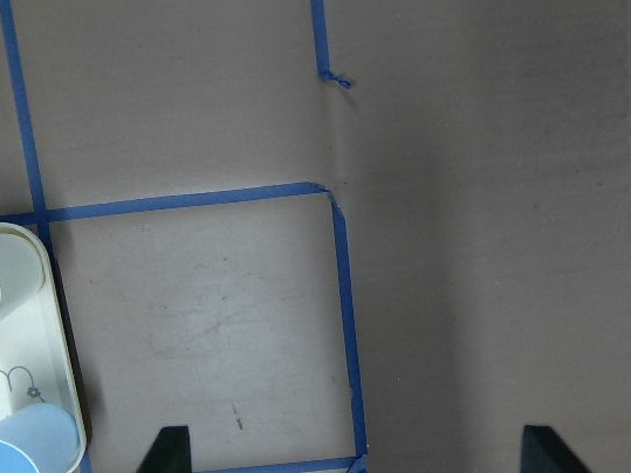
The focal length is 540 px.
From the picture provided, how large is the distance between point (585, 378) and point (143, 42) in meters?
0.458

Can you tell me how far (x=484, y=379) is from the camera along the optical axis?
461mm

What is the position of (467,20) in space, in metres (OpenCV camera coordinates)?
(0.118, -0.168, 0.423)

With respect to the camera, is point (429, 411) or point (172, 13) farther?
point (429, 411)

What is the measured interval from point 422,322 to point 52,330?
1.020 ft

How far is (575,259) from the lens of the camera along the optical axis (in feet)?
1.467

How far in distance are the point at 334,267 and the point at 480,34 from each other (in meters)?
0.217

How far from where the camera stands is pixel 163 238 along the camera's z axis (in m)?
0.447

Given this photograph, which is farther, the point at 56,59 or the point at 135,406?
the point at 135,406

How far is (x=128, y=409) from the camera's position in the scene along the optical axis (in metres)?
0.467

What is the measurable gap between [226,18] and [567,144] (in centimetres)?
28.8

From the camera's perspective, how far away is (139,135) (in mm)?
436

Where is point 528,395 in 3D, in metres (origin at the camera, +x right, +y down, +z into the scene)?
(0.183, 0.136, 0.463)

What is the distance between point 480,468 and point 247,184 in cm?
31.8

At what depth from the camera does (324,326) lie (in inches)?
17.94

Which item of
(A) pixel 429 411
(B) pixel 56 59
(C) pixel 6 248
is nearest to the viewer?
(C) pixel 6 248

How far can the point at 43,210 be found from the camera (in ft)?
1.462

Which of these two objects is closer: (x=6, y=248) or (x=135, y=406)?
(x=6, y=248)

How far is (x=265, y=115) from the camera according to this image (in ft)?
1.422

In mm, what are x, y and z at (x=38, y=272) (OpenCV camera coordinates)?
(-219, 28, 430)

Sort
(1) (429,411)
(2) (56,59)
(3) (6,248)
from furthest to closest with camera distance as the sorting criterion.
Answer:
(1) (429,411) → (2) (56,59) → (3) (6,248)

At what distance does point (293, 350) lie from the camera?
459mm

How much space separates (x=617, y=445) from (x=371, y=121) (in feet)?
1.157
